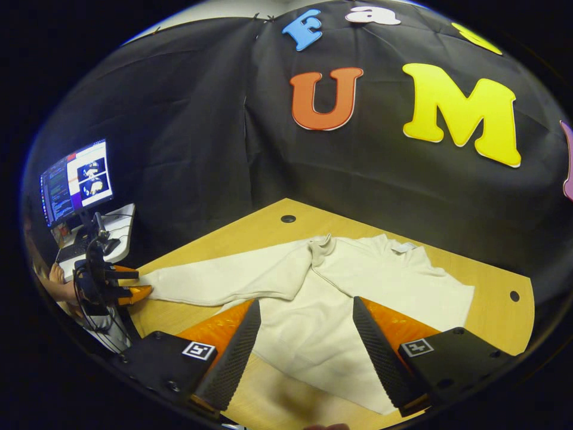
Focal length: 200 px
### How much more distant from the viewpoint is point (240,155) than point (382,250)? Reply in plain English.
Around 432 mm, I think.

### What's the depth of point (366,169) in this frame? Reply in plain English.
Its depth is about 572 mm.

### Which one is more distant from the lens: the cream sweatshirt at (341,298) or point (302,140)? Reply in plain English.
It would be point (302,140).

